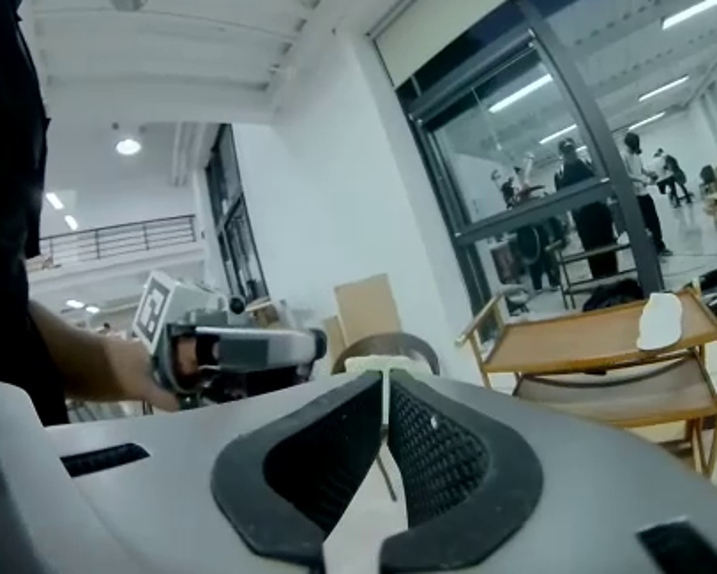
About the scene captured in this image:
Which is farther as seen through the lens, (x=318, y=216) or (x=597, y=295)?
(x=318, y=216)

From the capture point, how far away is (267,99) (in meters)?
2.009

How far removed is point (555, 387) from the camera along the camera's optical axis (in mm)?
809

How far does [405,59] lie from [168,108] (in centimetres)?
178.1

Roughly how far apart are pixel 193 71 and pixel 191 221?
5354 mm

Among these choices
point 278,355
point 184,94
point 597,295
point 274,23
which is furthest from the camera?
point 184,94

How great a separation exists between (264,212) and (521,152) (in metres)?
2.523

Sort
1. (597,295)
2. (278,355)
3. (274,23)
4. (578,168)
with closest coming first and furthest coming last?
(278,355)
(578,168)
(597,295)
(274,23)

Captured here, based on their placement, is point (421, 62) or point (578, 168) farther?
point (421, 62)

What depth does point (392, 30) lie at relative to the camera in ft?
4.021

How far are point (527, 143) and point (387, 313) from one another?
4.085ft

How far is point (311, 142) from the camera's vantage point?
5.951 feet

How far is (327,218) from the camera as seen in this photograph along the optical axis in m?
1.895

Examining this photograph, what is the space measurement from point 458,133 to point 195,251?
658.4 cm

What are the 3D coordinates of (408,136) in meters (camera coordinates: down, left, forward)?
(-0.880, -0.290, 1.389)

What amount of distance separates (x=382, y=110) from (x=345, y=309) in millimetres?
1388

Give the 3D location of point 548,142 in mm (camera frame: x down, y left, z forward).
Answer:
(-657, -892, 951)

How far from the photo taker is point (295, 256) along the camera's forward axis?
2421 mm

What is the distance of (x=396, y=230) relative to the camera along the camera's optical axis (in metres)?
1.424

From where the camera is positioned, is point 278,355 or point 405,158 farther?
point 405,158

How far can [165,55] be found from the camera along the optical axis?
4.165 feet

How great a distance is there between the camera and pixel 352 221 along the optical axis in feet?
5.564

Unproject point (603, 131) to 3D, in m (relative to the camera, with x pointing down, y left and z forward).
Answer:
(-0.604, -1.005, 0.715)
